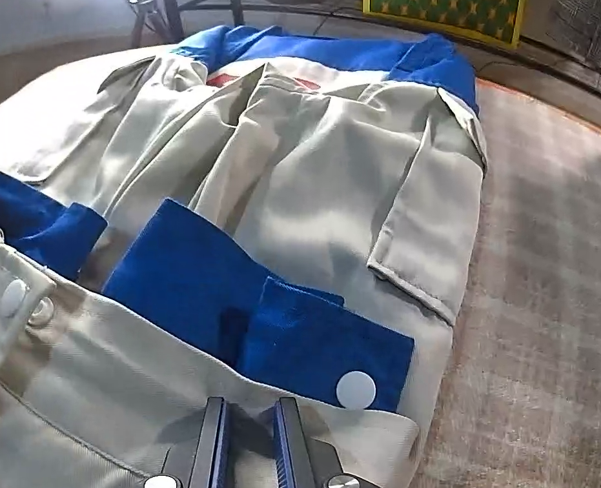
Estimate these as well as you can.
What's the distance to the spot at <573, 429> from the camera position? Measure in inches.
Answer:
That's 6.3 inches.
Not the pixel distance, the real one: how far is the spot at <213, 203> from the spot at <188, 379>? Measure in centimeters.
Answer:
Roughly 7.8 centimeters.
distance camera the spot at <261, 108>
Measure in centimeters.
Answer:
Depth: 20.6 centimeters.
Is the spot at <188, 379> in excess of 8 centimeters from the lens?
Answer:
yep
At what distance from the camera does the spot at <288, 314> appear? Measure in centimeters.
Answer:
Looks like 13.3 centimeters.
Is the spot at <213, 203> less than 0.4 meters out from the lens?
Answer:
yep
